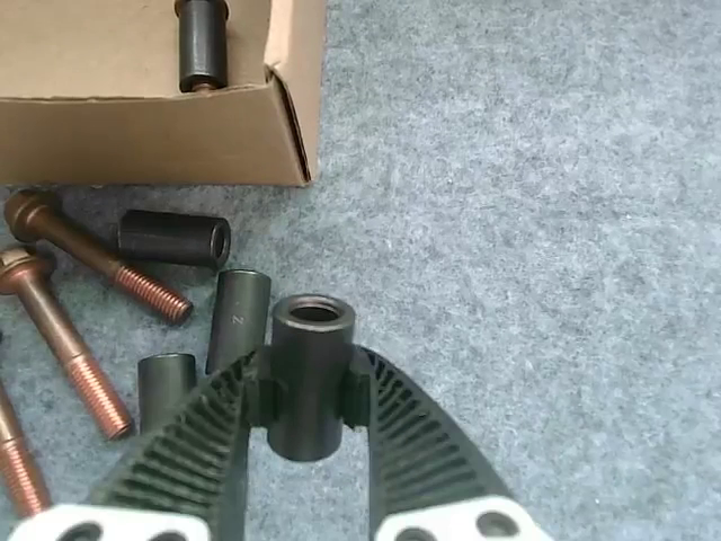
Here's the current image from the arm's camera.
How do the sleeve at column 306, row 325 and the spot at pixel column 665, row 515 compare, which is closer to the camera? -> the sleeve at column 306, row 325
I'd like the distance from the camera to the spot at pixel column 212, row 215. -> Looks like 191 millimeters.
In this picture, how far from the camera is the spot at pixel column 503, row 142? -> Around 196 millimeters.
